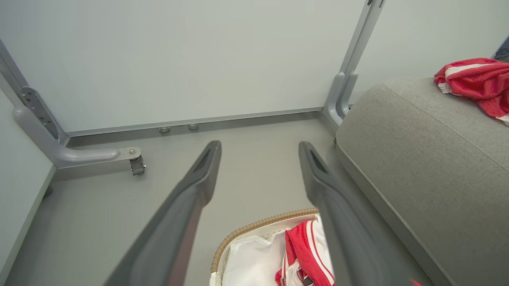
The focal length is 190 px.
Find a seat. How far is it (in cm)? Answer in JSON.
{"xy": [421, 145], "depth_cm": 37.4}
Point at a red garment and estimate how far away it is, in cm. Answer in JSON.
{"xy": [458, 82], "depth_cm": 38.4}
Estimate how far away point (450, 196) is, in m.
0.33
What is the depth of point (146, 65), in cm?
50.3
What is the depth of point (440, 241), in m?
0.35
